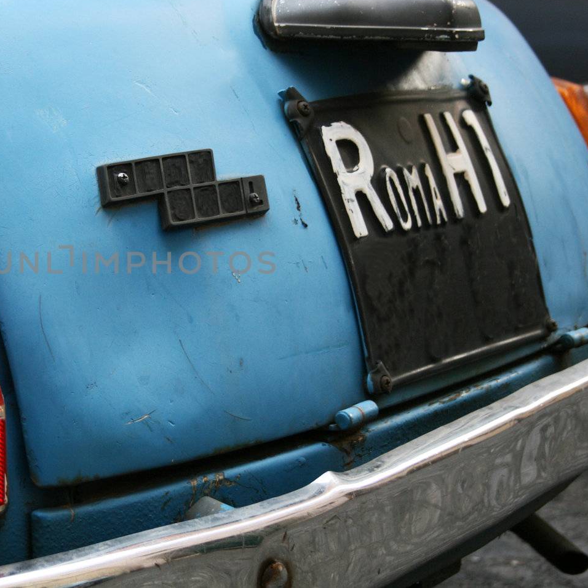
Range to the black license plate at pixel column 428, row 229?
A: 1.401 m B: 0.441 m C: 0.648 m D: 0.953 m
D
